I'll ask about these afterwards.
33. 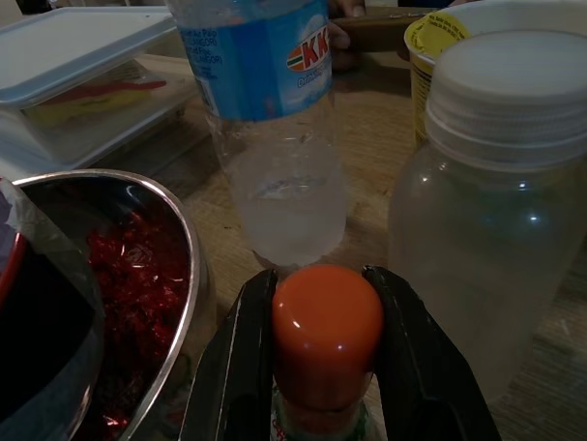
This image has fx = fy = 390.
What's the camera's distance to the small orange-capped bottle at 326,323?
Maybe 8.0 cm.
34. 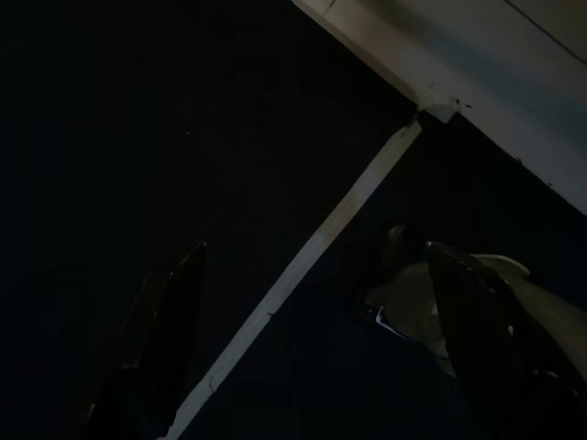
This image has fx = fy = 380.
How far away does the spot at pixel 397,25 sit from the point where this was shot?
62.1 cm from the camera.
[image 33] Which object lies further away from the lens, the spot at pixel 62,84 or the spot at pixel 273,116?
The spot at pixel 62,84 is more distant.
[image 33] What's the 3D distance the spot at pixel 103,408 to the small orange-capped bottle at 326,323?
My estimate is 14.6 cm.
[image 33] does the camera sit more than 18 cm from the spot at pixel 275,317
no
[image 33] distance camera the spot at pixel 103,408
Approximately 17.5 cm.
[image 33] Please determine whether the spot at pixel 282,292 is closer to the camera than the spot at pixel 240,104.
yes
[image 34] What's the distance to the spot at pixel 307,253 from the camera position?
Close to 69.1 cm.
